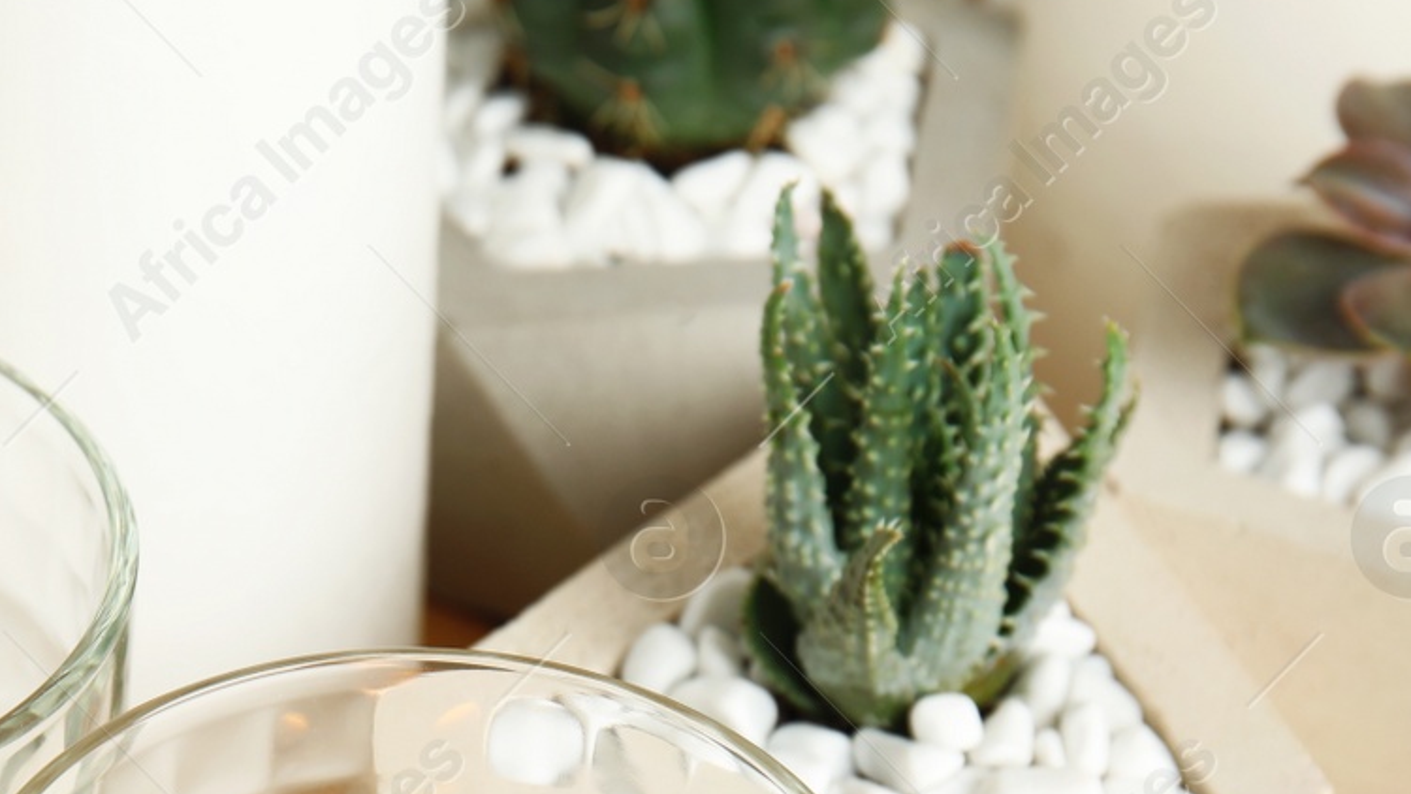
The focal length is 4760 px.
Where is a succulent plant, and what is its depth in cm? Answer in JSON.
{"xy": [911, 475], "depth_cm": 46.1}
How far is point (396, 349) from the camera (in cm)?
48.5
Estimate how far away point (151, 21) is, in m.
0.45
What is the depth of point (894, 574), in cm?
45.9
